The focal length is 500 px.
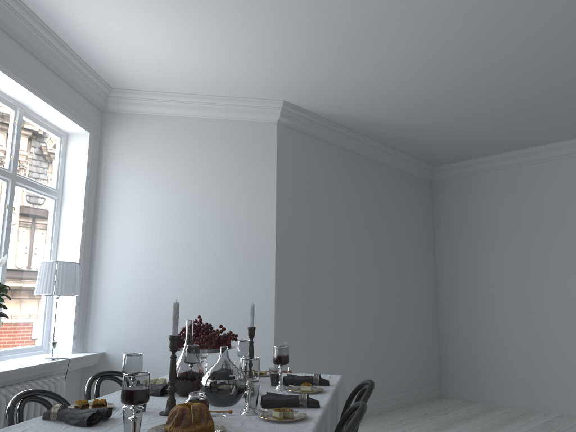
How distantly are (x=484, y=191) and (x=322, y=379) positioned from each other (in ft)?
17.3

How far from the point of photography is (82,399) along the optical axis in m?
4.49

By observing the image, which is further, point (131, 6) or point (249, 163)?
point (249, 163)

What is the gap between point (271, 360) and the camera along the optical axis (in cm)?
480

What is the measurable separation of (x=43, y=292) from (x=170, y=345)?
2.33 meters

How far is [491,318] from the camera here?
22.2ft

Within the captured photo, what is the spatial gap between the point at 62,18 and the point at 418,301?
547 centimetres

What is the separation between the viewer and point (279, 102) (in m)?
5.13

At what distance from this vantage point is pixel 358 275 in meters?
5.98

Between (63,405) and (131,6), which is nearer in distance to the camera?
(63,405)

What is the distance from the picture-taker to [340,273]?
18.8 ft

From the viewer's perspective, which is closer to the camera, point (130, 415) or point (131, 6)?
point (130, 415)

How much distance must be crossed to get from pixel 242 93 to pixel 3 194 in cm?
232

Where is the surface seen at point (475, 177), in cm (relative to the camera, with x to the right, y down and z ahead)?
(270, -56, 721)

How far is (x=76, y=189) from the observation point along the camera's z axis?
4.66m

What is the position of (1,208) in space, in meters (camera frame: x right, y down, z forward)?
(-2.23, -0.06, 3.89)

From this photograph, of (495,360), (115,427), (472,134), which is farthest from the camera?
(495,360)

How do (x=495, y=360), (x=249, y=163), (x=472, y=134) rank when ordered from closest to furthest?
(x=249, y=163)
(x=472, y=134)
(x=495, y=360)

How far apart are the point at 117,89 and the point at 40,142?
36.3 inches

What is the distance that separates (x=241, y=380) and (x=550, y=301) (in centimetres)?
560

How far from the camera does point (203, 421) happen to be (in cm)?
161

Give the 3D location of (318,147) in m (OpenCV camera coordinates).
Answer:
(0.35, -0.79, 5.71)

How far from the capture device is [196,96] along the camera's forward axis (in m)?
5.01
